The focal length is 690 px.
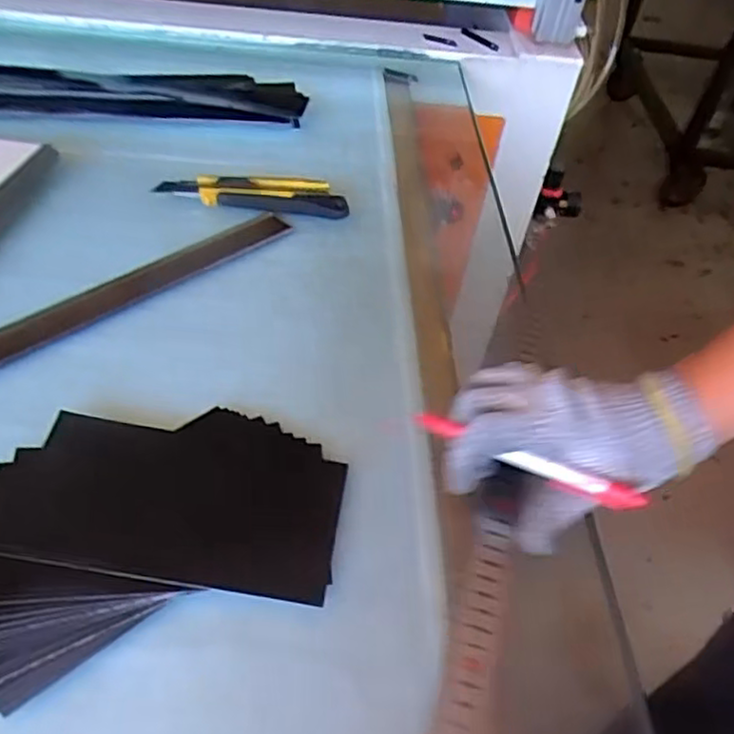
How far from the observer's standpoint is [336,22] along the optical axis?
0.948 m

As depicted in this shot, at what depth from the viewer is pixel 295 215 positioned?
60.9 cm

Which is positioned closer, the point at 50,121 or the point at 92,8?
the point at 50,121

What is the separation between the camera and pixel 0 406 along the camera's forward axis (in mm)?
449

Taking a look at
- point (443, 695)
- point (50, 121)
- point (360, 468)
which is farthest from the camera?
point (50, 121)

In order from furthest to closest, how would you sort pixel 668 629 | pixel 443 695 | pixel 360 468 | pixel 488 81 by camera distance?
1. pixel 668 629
2. pixel 488 81
3. pixel 360 468
4. pixel 443 695

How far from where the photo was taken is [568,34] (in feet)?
2.892

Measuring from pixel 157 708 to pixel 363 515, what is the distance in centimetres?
14.4

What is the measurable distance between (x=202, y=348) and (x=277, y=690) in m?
0.244

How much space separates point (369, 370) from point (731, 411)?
225 millimetres

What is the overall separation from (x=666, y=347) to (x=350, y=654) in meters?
1.903

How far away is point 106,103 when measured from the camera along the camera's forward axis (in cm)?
72.3

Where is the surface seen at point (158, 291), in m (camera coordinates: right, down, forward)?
(-0.160, -0.058, 0.531)

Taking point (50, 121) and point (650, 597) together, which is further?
point (650, 597)

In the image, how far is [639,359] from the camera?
6.558 ft

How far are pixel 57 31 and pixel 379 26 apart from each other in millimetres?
406

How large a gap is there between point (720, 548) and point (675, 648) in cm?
17.3

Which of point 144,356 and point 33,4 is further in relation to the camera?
point 33,4

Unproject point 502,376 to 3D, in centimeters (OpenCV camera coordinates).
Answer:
(8.4, 0.6, 42.9)

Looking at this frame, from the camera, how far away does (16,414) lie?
1.466 feet

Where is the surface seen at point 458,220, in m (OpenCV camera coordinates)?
(0.142, -0.227, 1.073)

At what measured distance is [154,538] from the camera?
0.382m

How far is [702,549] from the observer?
1.078 metres
